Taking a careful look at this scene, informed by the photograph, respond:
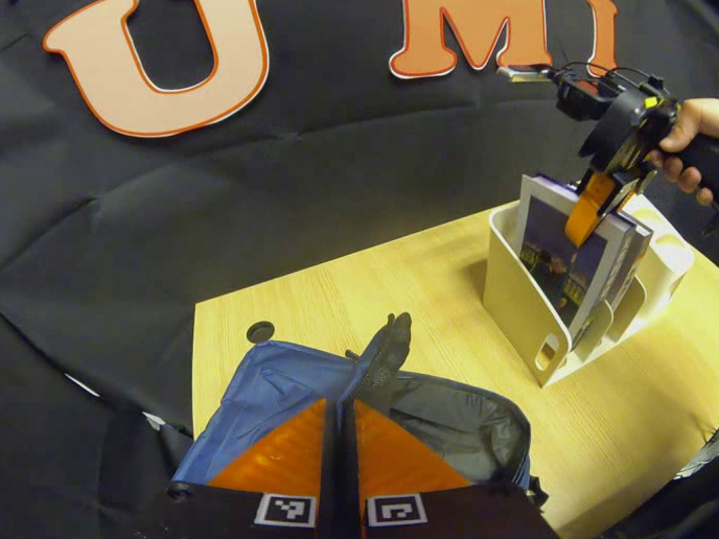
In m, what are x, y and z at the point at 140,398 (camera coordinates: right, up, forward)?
(-0.510, -0.354, 0.615)

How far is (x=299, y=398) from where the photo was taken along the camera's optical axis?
382 millimetres

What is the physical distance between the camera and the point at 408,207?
2.259 feet

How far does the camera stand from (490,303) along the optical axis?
1.838 feet

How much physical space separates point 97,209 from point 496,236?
0.649 meters

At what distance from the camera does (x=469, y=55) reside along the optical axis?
1.389 feet

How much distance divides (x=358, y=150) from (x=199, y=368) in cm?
54.1

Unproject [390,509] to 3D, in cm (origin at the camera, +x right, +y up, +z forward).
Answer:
(1.0, -6.7, 6.2)

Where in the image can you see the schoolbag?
[331, 396]

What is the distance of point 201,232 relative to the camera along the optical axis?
1.823ft

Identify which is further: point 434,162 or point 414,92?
point 434,162

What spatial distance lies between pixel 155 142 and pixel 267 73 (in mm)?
205

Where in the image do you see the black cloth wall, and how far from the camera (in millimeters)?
(101,230), 455 millimeters

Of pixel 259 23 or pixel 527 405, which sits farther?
pixel 527 405

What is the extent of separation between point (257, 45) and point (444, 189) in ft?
1.590

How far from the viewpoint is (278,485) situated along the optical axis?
75 millimetres

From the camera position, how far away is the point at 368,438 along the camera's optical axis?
10.7 cm

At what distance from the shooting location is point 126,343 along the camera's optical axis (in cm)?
56.5
